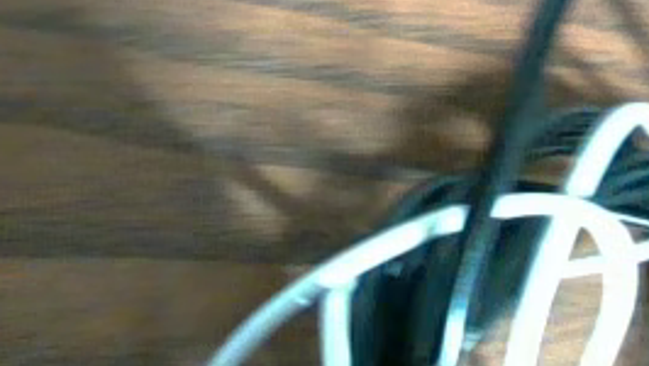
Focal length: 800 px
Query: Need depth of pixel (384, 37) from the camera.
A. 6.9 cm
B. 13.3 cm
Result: B.
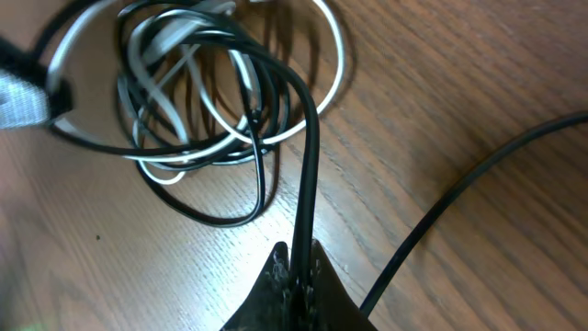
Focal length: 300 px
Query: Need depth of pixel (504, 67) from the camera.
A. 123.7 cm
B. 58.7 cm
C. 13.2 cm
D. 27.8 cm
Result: C.
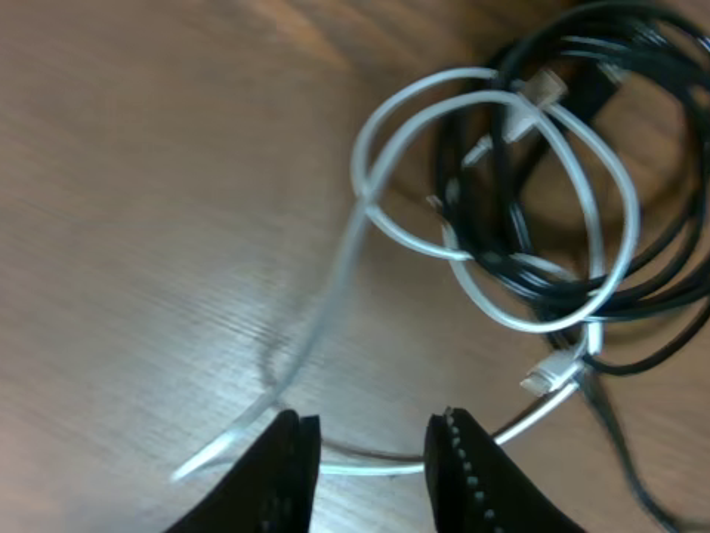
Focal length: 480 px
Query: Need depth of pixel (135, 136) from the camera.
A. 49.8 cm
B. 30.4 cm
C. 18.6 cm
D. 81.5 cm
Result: C.
